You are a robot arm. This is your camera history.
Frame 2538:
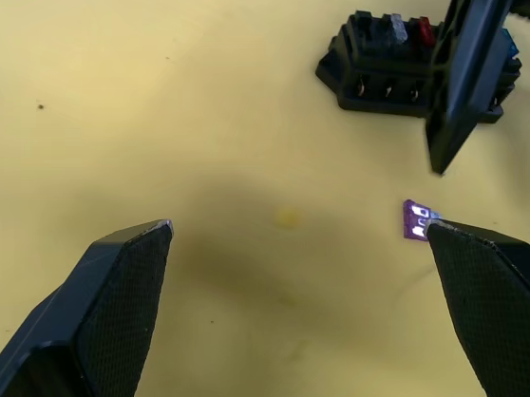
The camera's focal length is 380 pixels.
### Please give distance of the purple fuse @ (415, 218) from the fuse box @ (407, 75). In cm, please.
Around 7.3cm.

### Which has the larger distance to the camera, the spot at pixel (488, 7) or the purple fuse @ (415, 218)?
The purple fuse @ (415, 218).

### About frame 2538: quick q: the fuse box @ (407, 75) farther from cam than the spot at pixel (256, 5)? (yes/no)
No.

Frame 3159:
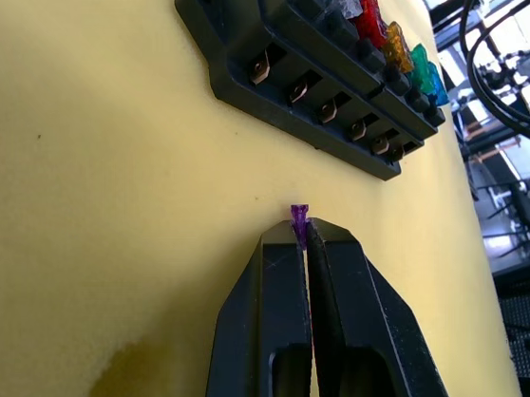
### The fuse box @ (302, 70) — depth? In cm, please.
Around 11.8cm.

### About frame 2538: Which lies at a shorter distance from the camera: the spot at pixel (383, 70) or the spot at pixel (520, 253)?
The spot at pixel (520, 253).

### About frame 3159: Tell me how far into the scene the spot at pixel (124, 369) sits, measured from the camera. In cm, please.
Around 6.8cm.

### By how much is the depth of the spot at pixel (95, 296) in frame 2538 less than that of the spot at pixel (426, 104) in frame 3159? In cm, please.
9.7cm.

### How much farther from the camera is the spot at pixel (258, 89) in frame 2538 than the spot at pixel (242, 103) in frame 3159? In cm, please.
8.2cm.

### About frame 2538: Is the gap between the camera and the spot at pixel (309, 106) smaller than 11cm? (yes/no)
No.

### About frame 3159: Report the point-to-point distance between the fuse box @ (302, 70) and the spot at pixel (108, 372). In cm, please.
Around 9.7cm.

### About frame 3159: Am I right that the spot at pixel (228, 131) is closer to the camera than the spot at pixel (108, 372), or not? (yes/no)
No.

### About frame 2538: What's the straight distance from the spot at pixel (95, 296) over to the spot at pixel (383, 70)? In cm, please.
Around 16.8cm.

